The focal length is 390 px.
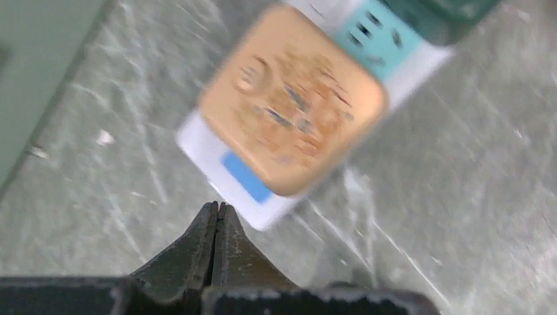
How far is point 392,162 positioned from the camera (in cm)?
22.3

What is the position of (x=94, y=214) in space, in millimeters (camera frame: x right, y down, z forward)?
(-144, 44, 290)

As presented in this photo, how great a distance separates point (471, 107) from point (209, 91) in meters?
0.137

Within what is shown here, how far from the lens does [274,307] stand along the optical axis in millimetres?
32

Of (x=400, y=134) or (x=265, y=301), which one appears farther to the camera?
(x=400, y=134)

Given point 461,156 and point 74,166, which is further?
point 74,166

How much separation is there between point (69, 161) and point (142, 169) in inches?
2.82

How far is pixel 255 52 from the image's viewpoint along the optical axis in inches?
5.78

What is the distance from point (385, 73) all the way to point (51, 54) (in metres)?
0.215

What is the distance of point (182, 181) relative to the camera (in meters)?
0.264

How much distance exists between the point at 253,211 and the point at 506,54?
150 millimetres

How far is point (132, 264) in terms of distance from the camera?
0.928ft

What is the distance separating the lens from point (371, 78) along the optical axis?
0.450 feet

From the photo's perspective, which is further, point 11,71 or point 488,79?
point 11,71

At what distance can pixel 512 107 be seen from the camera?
0.669 ft

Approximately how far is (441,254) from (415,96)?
0.284 feet

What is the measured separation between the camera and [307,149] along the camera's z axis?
5.70 inches

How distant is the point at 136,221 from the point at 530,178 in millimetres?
242

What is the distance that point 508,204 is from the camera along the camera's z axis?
208mm

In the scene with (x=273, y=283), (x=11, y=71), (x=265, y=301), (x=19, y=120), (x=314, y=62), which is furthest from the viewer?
(x=19, y=120)

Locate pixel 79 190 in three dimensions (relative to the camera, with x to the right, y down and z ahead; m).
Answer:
(-0.158, 0.026, 0.293)

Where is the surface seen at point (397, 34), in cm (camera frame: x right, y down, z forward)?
(5.5, -5.7, 18.8)

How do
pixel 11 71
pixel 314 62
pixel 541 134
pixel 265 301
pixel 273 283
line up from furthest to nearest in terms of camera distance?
pixel 11 71 → pixel 541 134 → pixel 314 62 → pixel 273 283 → pixel 265 301
